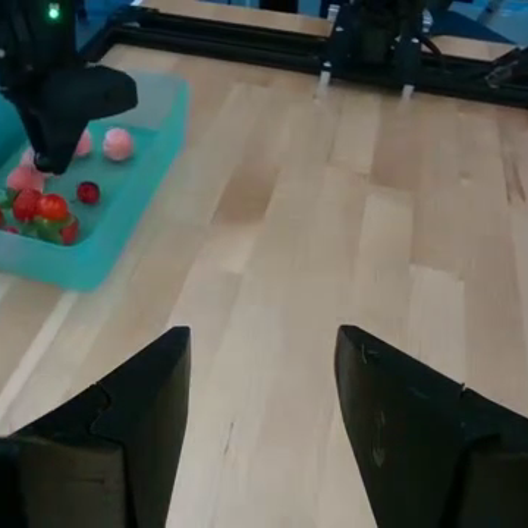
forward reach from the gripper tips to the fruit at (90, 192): 36.0 centimetres.
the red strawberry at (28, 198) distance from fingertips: 38.4 centimetres.
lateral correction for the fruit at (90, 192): Left.
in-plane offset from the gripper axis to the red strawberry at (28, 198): Left by 18.9 centimetres and down by 3.2 centimetres.
